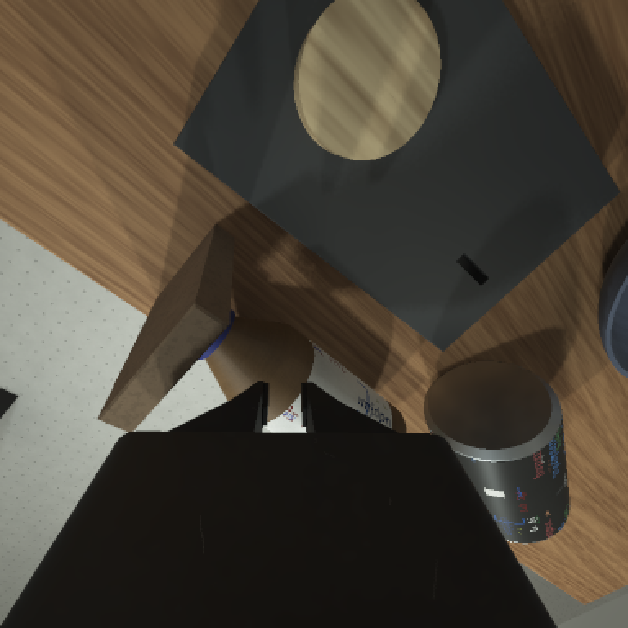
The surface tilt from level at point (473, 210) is 0°.
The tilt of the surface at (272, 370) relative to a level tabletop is 39°.
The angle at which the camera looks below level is 59°.
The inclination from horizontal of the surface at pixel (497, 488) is 30°.
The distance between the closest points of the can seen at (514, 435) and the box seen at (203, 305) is 159 mm.
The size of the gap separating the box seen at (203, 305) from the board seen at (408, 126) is 21 mm.
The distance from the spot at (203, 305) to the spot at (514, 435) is 184 mm.
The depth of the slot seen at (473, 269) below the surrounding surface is 11 mm.
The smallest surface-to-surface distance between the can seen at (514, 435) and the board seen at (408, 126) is 32 mm.
